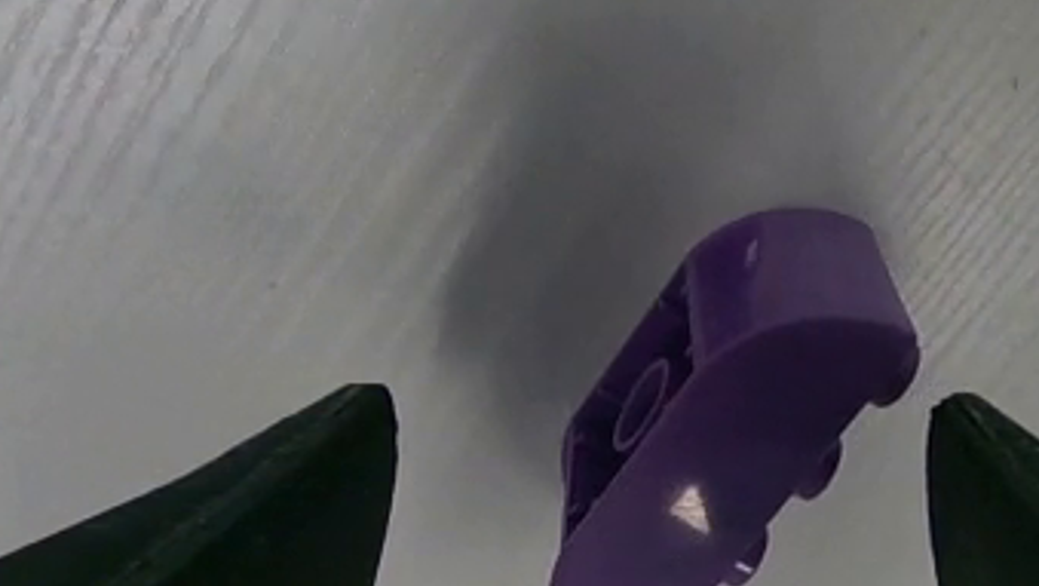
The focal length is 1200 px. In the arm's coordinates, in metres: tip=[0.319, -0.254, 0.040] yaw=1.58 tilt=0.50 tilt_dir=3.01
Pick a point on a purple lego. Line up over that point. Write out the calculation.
Purple lego: at (724, 406)
Going straight down, the gripper lands at: (652, 415)
Offset right in the picture ≈ 0.008 m
Offset up in the picture ≈ 0.008 m
Picture right, in the arm's axes = (cos(yaw), sin(yaw)) = (cos(1.58), sin(1.58)) = (-0.009, 1.000)
Picture up, in the arm's axes = (-sin(yaw), cos(yaw)) = (-1.000, -0.009)
Move = offset right × picture right + offset up × picture up = 0.008 × (-0.009, 1.000) + 0.008 × (-1.000, -0.009) = (-0.008, 0.008) m
Target = tip + move = (0.319, -0.254) + (-0.008, 0.008) = (0.311, -0.246) m
Distance to move = √((-0.008)² + 0.008²) = 0.011 m
Lined up before the move (within 0.02 m)? 0.011 < 0.02, so yes
